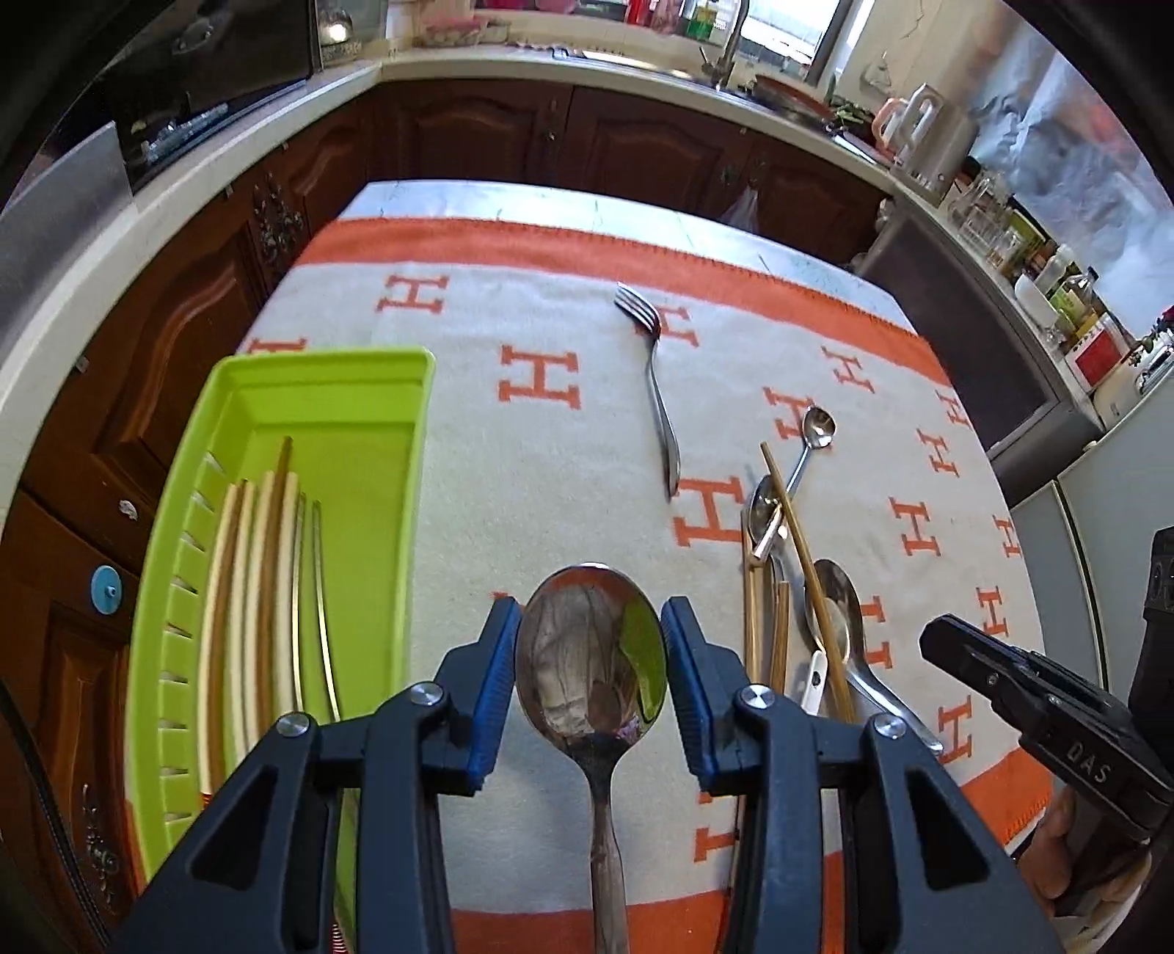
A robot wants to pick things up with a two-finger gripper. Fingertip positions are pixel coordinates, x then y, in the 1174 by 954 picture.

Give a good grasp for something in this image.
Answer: [[792, 424], [837, 432]]

